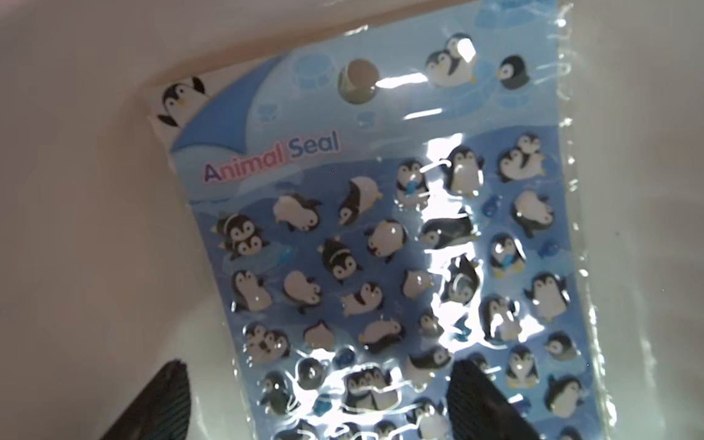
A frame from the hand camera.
- What distance separates the surface at (119,188) from the camera? No need to be exact. Tell me briefly.
- I'd say 11 cm.
- depth from camera for the surface at (281,180)
No need to be exact. Tell me briefly.
- The camera is 12 cm from the surface at (281,180).
- What's the z-distance of the surface at (410,179) from the camera? No need to be exact. Tell me briefly.
- The surface at (410,179) sits about 12 cm away.
- Estimate the distance that separates the surface at (119,188) and the surface at (345,258). No need to be exact. Tell me briefly.
- About 7 cm.
- What's the as-the-crow-flies distance from the surface at (368,331) to the surface at (409,202)? No need to be exact. Tell me briefly.
- Close to 4 cm.
